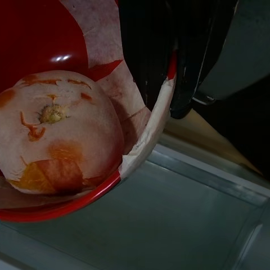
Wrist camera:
Estimate the distance that separates the spot at 81,42 and the spot at 10,91. In cm, please. Digits only.
5.9
Depth comparison between the spot at 10,91 and the spot at 81,42: which is farther?
spot at 81,42
If I'm looking through this camera, how far away is the spot at 60,130 (cm)? Digits only.
10.2
Between the spot at 60,130 and the spot at 33,175, what's the distance (cm)? Digits only.
2.2
From where the camera sits, does the spot at 205,62 lie nearer than the spot at 12,208? Reply YES or NO.
YES
How far does the spot at 33,175 lie from the point of view of this shot (cm)? Digits only.
10.0
